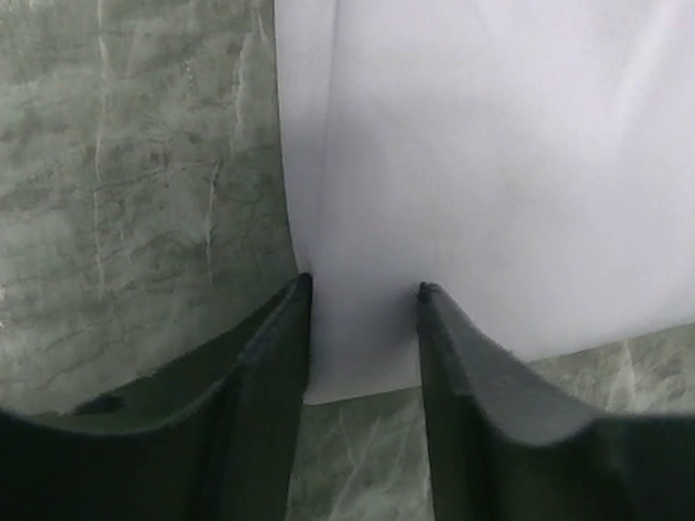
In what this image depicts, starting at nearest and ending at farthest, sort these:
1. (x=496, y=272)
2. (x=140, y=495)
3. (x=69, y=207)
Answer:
(x=140, y=495) → (x=69, y=207) → (x=496, y=272)

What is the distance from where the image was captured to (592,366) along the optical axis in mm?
205

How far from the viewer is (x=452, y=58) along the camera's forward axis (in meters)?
0.152

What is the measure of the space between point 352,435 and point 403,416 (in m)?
0.016

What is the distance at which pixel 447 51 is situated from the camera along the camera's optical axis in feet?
0.494

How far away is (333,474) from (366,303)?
0.162 feet

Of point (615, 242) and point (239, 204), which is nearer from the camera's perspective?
point (239, 204)

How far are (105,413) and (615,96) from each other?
6.33 inches

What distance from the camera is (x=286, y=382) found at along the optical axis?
12.9 centimetres

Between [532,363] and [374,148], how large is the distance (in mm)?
88

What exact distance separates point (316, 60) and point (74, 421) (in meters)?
0.103

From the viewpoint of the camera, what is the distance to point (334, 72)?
0.145m

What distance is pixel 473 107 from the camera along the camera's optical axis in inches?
6.16

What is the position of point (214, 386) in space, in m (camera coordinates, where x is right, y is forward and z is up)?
(-0.018, 0.085, -0.017)

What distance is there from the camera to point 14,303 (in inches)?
5.07

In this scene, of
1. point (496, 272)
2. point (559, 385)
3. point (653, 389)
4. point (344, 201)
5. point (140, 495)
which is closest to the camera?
point (140, 495)

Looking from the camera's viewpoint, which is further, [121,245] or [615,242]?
[615,242]

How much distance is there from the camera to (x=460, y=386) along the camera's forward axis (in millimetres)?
84

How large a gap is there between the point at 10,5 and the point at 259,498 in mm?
102

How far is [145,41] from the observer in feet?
0.420

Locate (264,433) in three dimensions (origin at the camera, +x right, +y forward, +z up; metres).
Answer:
(-0.014, 0.108, -0.030)

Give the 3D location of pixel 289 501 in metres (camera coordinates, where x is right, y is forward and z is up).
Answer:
(-0.015, 0.166, -0.063)

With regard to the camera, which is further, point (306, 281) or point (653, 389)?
point (653, 389)
